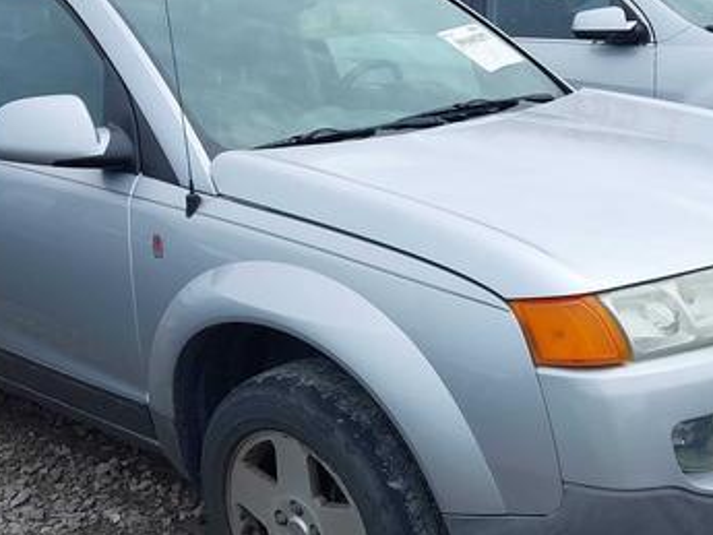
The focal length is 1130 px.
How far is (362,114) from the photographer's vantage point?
10.6 ft

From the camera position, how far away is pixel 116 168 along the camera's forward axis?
3050 millimetres

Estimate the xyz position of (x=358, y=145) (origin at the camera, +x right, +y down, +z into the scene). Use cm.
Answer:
(1, -32, 297)

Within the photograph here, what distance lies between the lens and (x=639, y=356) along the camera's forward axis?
7.26ft

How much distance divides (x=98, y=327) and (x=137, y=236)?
14.1 inches

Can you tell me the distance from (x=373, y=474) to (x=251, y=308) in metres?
0.50

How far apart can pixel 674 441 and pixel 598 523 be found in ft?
0.72

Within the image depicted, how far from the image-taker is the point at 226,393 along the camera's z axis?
308 centimetres

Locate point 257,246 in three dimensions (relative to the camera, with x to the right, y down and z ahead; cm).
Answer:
(-24, -5, 272)

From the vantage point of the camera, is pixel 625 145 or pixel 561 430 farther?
pixel 625 145

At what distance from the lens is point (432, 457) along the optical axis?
2.36 m

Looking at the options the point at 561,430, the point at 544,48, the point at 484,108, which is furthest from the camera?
the point at 544,48

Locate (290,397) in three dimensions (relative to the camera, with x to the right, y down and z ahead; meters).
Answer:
(-0.15, 0.30, 2.60)

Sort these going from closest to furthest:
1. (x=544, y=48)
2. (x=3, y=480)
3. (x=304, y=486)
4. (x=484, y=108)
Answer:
(x=304, y=486) < (x=484, y=108) < (x=3, y=480) < (x=544, y=48)

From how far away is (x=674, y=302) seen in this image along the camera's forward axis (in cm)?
227

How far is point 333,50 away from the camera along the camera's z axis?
3.44 meters

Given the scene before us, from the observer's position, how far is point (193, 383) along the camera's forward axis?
3.01m

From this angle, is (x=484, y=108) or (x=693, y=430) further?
(x=484, y=108)

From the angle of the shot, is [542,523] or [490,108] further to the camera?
[490,108]

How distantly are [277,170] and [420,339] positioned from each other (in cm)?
65

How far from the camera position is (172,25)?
325 cm

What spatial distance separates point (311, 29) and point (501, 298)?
149 cm

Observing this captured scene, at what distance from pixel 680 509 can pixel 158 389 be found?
146cm
